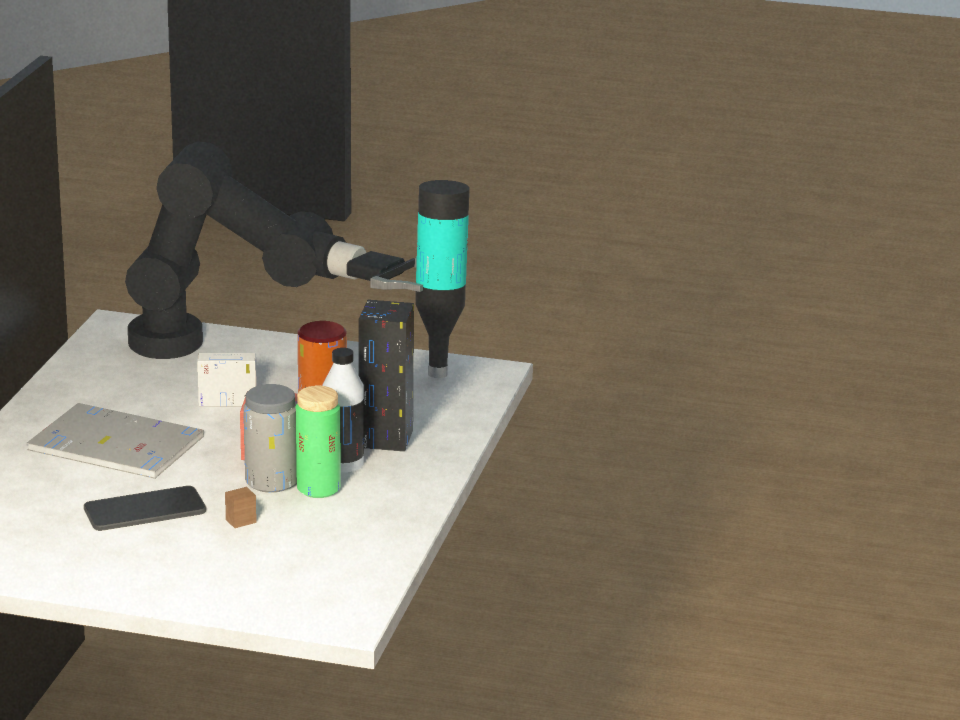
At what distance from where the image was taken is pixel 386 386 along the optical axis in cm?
371.6

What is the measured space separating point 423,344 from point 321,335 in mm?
1765

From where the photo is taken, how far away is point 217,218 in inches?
155.85

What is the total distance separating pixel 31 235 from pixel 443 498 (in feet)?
2.835

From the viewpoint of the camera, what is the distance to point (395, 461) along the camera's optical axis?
146.84 inches

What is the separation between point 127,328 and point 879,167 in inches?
120.61

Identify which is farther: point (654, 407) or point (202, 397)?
point (654, 407)

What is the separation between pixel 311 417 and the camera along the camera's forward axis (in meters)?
3.565

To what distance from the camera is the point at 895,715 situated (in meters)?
4.320

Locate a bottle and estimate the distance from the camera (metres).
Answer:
(441, 264), 3.871 metres

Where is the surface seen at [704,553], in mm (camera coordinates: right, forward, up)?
(419, 4805, -361)

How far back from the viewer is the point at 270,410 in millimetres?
3579

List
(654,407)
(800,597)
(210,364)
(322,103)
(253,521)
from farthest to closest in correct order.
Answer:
1. (322,103)
2. (654,407)
3. (800,597)
4. (210,364)
5. (253,521)

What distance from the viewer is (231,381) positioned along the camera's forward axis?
152.11 inches

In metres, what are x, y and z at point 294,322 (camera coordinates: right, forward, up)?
(-0.411, 5.709, 0.083)

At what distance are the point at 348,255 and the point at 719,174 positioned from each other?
2.744 m

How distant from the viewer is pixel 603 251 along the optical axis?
610.5 cm

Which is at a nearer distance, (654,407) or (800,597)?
(800,597)
